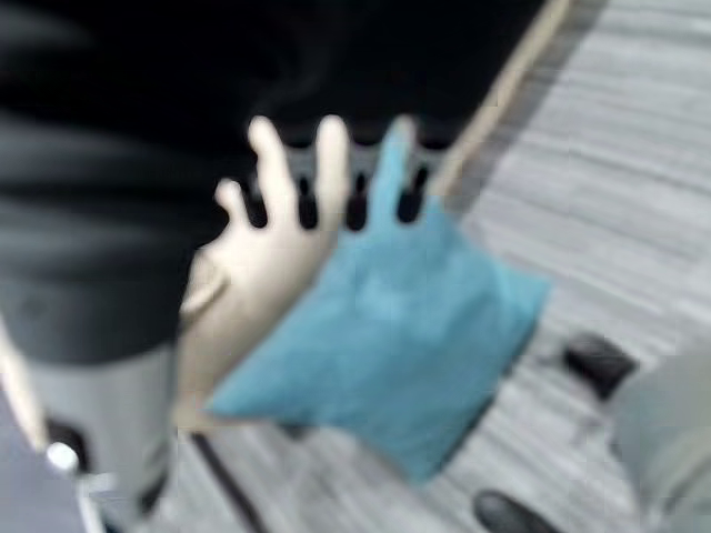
Operator: Which is nearer to the camera, would you say: the spot at (x=400, y=234) or the spot at (x=126, y=218)?
a) the spot at (x=126, y=218)
b) the spot at (x=400, y=234)
Robot: a
Operator: How far does the spot at (x=316, y=465) lie from the point of view of this shot?
a) 478 centimeters
b) 138 centimeters
c) 74 centimeters
d) 256 centimeters
Robot: c
Operator: How much more distant from the viewpoint is the spot at (x=404, y=453) than the spot at (x=331, y=84)?
a) 49 centimeters
b) 25 centimeters
c) 13 centimeters
d) 7 centimeters
Robot: a
Operator: Give me the range from the camera to the spot at (x=329, y=470).
a) 34 centimeters
b) 72 centimeters
c) 331 centimeters
d) 154 centimeters
Robot: b
Operator: Looking at this photo, what's the depth of the spot at (x=683, y=392)?
a) 13 centimeters
b) 23 centimeters
Robot: b
Operator: Between the spot at (x=126, y=218) and the spot at (x=329, y=470), how far is it?
a) 74 centimeters
b) 106 centimeters
Robot: a
